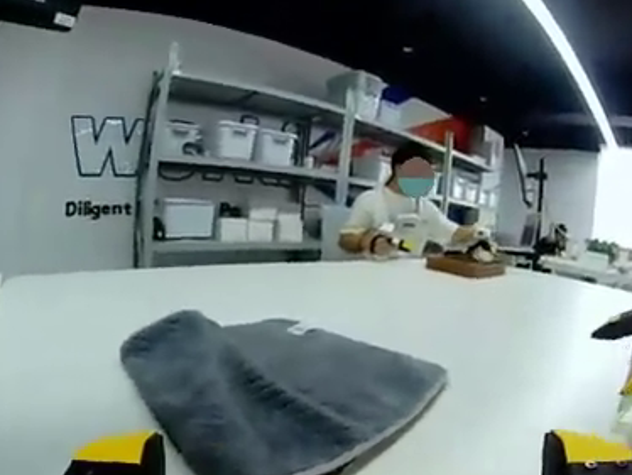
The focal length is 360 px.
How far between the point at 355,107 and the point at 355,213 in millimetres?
1489

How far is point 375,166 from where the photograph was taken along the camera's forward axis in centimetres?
329.9

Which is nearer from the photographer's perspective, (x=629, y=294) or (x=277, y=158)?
(x=629, y=294)

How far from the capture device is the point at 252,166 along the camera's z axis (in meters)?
2.38

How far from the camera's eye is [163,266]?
2.60 metres

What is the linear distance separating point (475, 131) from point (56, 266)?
5591 mm

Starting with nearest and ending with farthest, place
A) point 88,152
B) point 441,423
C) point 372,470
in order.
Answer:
point 372,470
point 441,423
point 88,152

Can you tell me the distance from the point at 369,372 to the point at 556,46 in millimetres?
3241

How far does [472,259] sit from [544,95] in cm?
374.5

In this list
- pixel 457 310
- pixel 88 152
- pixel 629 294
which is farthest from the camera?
pixel 88 152

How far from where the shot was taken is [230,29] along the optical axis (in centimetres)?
280.0

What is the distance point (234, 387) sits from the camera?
352 mm

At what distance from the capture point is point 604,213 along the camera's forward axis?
181.40 inches

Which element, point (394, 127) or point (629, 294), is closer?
point (629, 294)

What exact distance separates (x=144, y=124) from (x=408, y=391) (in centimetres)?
278.0

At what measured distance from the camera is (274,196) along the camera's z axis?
3282 mm

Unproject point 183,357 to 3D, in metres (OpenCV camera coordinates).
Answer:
(-0.161, 0.138, 0.388)

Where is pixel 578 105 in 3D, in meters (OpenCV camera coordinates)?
(3.586, -2.001, 3.783)

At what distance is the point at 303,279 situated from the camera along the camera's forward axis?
109.2cm

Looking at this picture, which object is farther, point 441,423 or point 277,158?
point 277,158

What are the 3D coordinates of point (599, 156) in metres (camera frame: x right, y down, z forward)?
(4.852, -1.609, 4.704)

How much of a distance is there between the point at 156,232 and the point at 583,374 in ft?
8.30

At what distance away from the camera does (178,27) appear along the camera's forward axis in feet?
8.23
